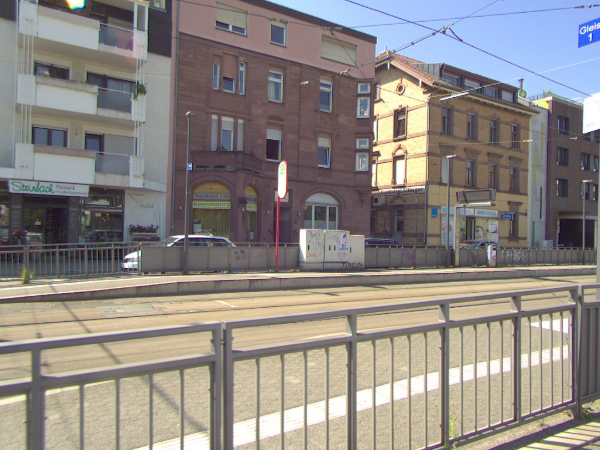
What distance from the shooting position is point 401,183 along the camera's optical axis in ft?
119

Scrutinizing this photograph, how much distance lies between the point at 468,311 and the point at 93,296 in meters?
8.30

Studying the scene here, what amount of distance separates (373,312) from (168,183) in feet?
53.3

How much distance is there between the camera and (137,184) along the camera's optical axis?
2025cm

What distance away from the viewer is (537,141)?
4370 cm

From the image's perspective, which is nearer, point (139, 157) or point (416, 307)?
point (416, 307)

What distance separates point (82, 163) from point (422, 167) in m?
24.5

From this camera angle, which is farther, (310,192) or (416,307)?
(310,192)

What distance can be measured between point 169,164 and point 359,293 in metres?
14.4

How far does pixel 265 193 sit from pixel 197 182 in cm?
438

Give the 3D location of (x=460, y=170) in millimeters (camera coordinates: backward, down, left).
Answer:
(-36689, -4190, -12761)

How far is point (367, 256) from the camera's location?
17740 mm

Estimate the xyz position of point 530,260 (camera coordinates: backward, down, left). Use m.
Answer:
(-24.26, 1.79, -12.00)

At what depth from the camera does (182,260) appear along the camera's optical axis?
1312cm

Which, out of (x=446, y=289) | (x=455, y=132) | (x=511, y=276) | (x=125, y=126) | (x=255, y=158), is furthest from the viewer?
(x=455, y=132)

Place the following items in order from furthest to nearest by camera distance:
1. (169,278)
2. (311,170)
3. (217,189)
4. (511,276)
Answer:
(311,170) → (217,189) → (511,276) → (169,278)

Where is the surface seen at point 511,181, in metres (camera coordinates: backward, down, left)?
(-41.31, -3.73, -18.75)

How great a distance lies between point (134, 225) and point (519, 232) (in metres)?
34.3

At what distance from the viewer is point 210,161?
23454mm

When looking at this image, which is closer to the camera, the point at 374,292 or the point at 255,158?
the point at 374,292

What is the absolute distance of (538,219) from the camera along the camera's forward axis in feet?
144

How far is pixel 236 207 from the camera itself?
75.5ft

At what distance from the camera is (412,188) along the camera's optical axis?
35232 millimetres
